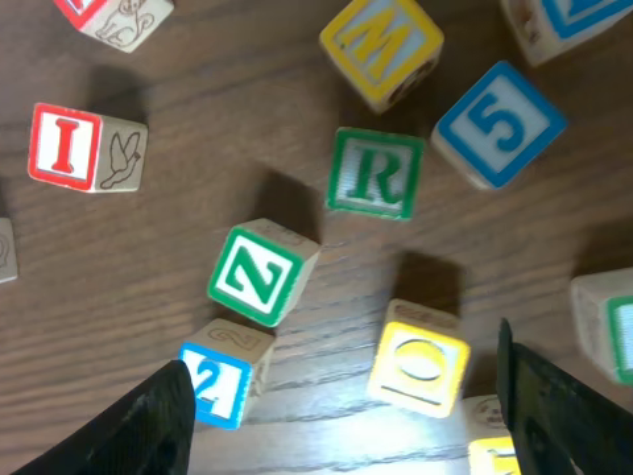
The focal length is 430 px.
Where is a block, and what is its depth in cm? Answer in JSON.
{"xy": [501, 124], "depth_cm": 13.6}
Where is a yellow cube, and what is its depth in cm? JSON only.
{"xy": [422, 355], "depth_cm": 14.9}
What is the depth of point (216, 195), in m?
0.188
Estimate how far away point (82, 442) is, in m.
0.064
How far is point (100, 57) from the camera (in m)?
0.190
